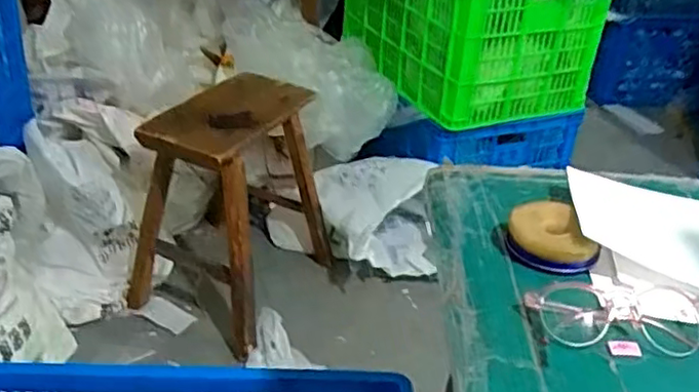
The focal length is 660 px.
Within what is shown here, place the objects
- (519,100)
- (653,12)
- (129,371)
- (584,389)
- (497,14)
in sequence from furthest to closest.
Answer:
(653,12) → (519,100) → (497,14) → (129,371) → (584,389)

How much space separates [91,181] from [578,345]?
1174mm

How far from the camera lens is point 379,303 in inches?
64.25

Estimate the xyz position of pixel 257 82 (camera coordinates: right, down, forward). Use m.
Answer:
(-0.210, -0.258, 1.505)

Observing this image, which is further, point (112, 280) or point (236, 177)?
point (112, 280)

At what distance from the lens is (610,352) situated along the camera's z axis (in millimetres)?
450

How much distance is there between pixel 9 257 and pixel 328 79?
2.495 feet

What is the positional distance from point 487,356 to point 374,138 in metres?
1.216

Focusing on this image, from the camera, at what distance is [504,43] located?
4.891ft

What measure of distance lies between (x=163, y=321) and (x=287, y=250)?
1.310 feet

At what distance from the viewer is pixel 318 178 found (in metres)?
1.698

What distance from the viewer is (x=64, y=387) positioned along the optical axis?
908mm

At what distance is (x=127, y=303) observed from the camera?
4.957ft

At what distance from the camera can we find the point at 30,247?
1341 mm

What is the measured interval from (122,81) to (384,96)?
0.661m

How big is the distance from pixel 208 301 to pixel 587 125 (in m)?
1.790

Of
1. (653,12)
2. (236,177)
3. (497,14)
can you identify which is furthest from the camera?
(653,12)

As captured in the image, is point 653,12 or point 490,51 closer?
point 490,51

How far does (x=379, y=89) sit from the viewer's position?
158.7cm

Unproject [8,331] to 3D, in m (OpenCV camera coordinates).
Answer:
(-0.632, 0.252, 1.226)

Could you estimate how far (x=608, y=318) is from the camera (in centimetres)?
46.7

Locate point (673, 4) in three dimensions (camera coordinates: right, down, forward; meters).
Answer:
(1.192, -0.704, 2.435)

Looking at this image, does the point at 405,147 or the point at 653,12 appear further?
the point at 653,12
